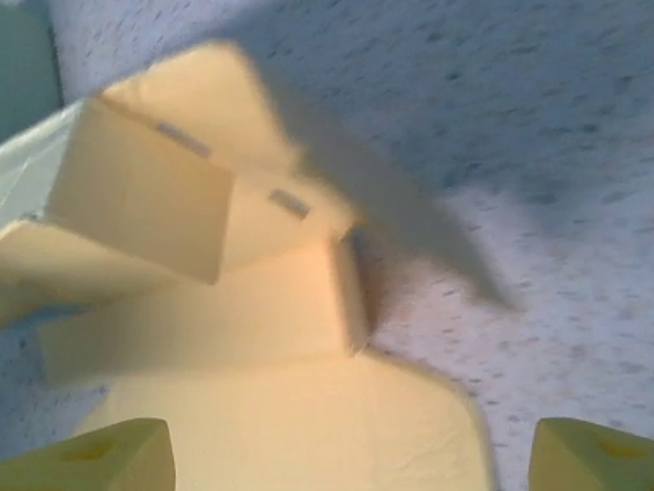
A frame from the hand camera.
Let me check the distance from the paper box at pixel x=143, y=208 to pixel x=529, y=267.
about 12 centimetres

